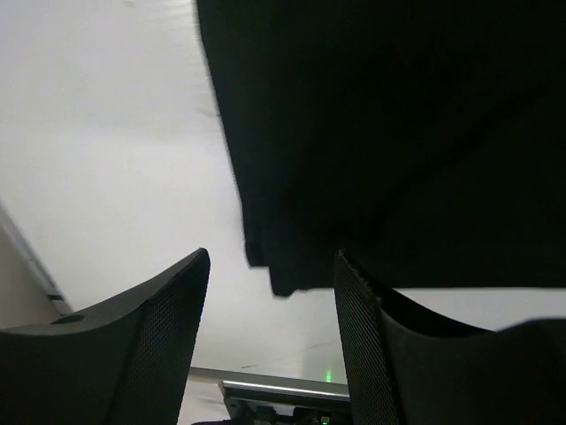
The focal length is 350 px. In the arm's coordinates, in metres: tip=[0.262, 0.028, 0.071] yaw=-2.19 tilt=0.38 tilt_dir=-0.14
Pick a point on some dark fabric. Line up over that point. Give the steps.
Dark fabric: pixel (393, 128)
Spot straight below the gripper: (289, 198)
Offset right in the picture ~ 0.049 m
Offset up in the picture ~ 0.042 m
Picture right, in the arm's axes = (cos(yaw), sin(yaw)) = (cos(-2.19), sin(-2.19)) = (-0.580, -0.814)
Picture up, in the arm's axes = (-sin(yaw), cos(yaw)) = (0.814, -0.580)
Move = offset right * picture right + offset up * picture up = 0.049 * (-0.580, -0.814) + 0.042 * (0.814, -0.580) = (0.006, -0.064) m
Target = tip + move = (0.262, 0.028) + (0.006, -0.064) = (0.268, -0.036) m
Length of the move = sqrt(0.006**2 + (-0.064)**2) = 0.064 m
Lined up to begin with (within 0.02 m)? 0.064 >= 0.02, so no
